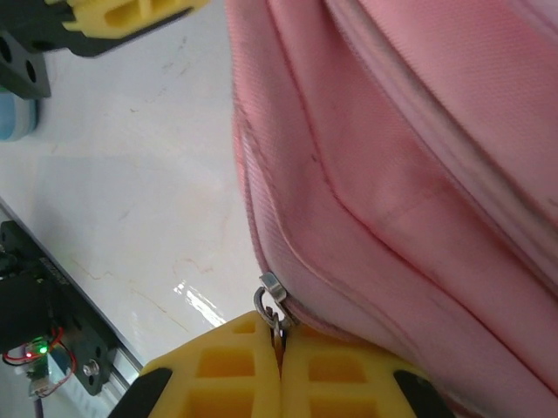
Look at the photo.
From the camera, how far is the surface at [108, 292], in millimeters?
roughly 277 mm
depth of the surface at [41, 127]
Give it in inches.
roughly 11.7 in
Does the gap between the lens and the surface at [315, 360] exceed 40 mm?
yes
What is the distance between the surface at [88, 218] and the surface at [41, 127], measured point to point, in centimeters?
roughly 9.8 cm
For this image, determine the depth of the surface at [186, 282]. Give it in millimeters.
roughly 225 mm
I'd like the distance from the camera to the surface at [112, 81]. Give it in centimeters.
roughly 23.6 cm
